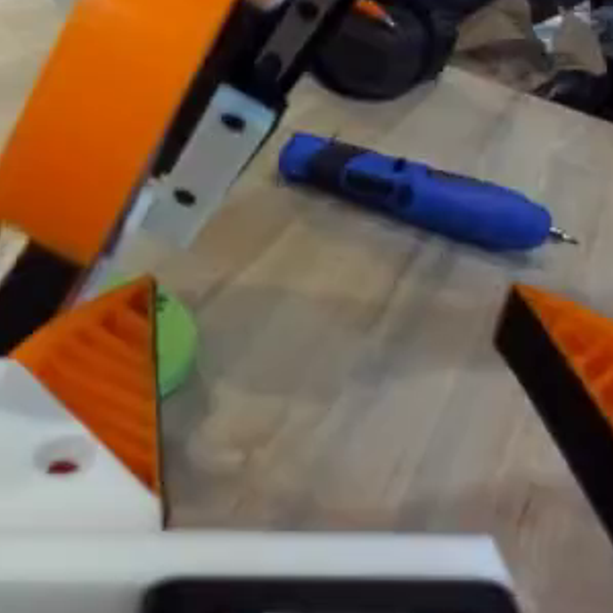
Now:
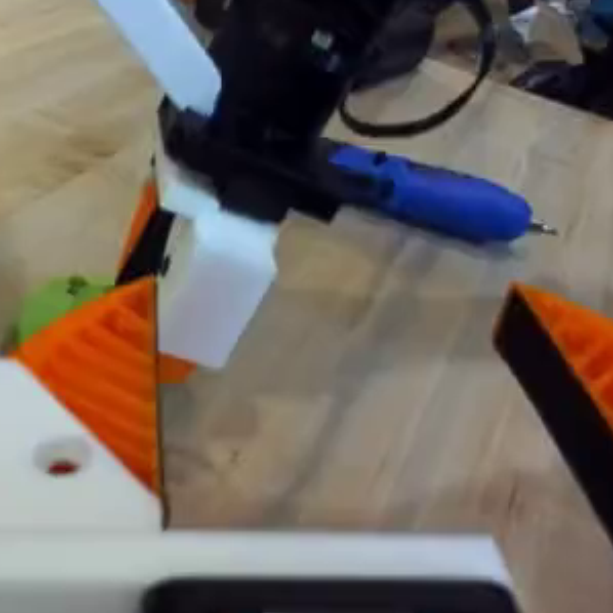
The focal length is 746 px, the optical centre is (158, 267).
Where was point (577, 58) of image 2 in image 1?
[600, 68]
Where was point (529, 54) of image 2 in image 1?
[552, 63]
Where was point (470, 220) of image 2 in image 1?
[489, 228]
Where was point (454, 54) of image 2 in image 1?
[476, 62]
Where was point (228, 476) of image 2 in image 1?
[242, 477]
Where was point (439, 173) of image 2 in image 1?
[458, 179]
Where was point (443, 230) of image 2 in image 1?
[460, 237]
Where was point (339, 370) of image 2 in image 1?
[354, 375]
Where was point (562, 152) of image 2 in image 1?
[584, 162]
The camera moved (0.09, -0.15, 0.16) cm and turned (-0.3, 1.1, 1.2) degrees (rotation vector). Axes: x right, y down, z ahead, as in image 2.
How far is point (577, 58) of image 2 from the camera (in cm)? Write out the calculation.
In image 1: (600, 68)
Lens distortion: small
Without the rotation = (600, 68) rotated by (0.3, -1.1, -1.2) degrees = (577, 57)
Disparity in y = 57 - 58 = -1 px, too small to triangulate
Depth ≈ 152.7 cm
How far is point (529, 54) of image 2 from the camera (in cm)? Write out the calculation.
In image 1: (552, 63)
Lens distortion: small
Without the rotation = (552, 63) rotated by (0.3, -1.1, -1.2) degrees = (530, 53)
Disparity in x = 530 - 529 = 1 px, too small to triangulate
Depth ≈ 149.9 cm
